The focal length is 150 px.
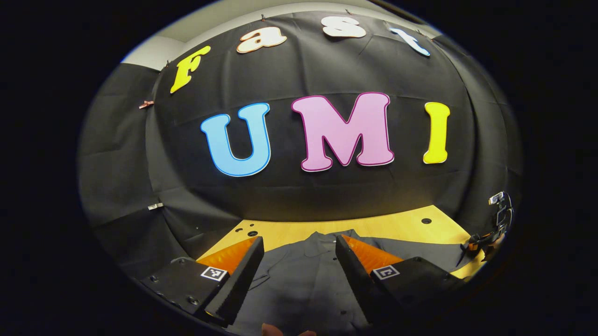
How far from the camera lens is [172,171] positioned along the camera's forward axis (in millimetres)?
647

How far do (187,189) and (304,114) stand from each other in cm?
78.3

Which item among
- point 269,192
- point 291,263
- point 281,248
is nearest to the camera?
point 291,263

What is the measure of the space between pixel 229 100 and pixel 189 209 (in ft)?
2.358

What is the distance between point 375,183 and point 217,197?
2.540 ft

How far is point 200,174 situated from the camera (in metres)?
0.642

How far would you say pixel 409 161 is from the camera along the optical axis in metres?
0.492

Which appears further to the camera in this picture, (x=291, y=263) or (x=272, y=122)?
(x=272, y=122)

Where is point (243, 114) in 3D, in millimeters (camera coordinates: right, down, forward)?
(-219, -258, 525)

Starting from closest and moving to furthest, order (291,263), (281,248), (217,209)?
(291,263), (281,248), (217,209)

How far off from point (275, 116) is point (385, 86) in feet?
1.472

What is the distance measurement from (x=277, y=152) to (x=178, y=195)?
26.70 inches

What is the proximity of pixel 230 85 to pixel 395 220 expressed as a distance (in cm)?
101.8

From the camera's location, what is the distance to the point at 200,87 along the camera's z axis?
1.617ft

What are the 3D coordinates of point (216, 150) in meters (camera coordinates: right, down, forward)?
(-0.361, -0.104, 0.585)

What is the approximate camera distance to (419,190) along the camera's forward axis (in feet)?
1.753

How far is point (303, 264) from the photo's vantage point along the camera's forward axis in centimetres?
41.2

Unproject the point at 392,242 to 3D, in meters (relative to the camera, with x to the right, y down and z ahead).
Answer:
(0.371, 0.318, 0.439)

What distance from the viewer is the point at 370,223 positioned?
60.2 centimetres

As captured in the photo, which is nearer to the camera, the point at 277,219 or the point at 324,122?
the point at 324,122

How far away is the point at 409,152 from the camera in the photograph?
478mm

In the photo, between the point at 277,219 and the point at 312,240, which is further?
the point at 277,219

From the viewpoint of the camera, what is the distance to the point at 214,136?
1.853 ft
